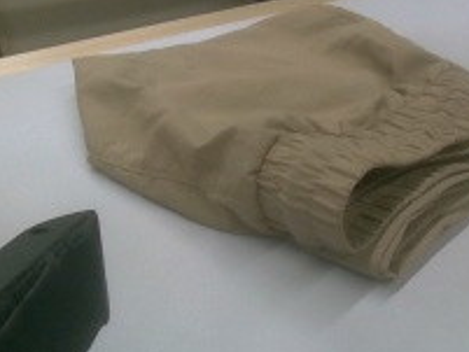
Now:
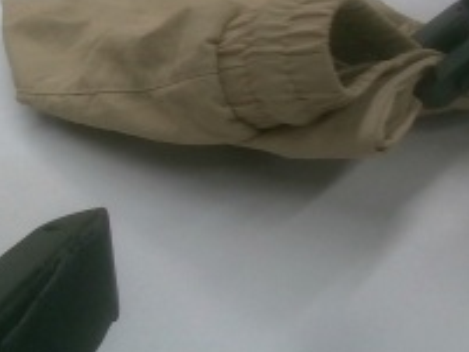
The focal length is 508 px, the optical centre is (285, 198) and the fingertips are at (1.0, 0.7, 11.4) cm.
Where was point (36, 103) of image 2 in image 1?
[105, 170]
